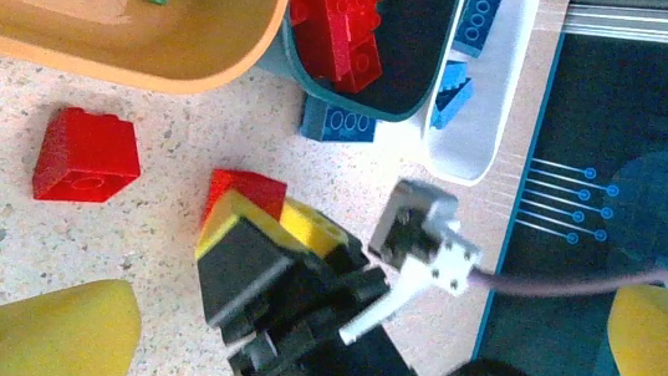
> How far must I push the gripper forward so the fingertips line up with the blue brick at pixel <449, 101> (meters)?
0.347 m.
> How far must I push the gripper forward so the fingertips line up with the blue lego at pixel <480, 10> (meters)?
0.422 m.
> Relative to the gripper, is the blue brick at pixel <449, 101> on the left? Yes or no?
No.
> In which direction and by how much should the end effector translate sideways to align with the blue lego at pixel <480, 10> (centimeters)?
10.6 cm right.
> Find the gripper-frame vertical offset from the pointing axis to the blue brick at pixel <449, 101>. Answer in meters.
0.109 m down.
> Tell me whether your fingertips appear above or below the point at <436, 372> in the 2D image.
Above.
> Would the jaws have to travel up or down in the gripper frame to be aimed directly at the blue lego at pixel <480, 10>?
Down.
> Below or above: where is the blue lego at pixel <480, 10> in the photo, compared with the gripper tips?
Above.
